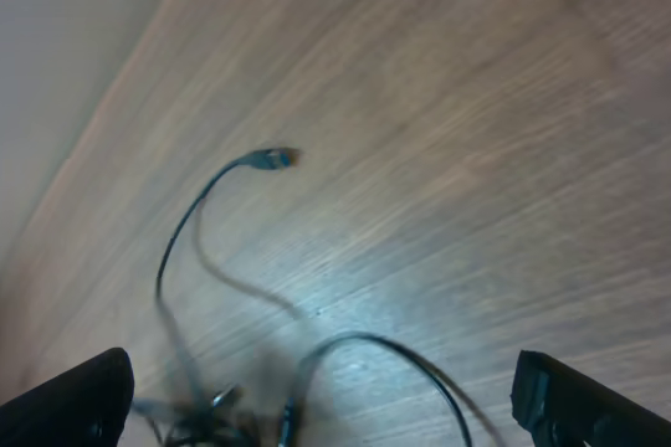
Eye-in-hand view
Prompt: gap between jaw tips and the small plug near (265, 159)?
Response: The fingertips are 233 millimeters from the small plug near (265, 159).

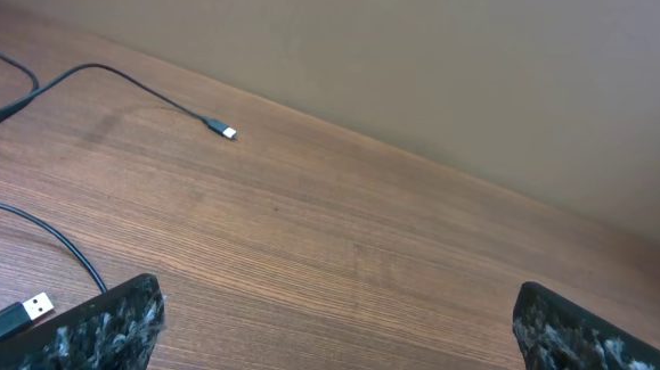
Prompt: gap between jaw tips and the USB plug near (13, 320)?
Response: The fingertips are 227 millimeters from the USB plug near (13, 320).

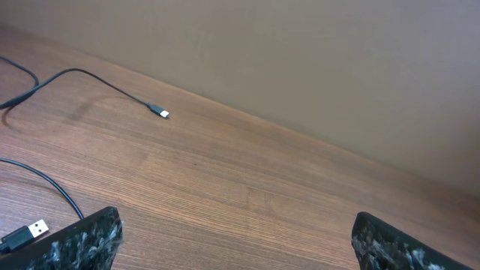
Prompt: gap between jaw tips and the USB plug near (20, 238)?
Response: The fingertips are 229 millimeters from the USB plug near (20, 238).

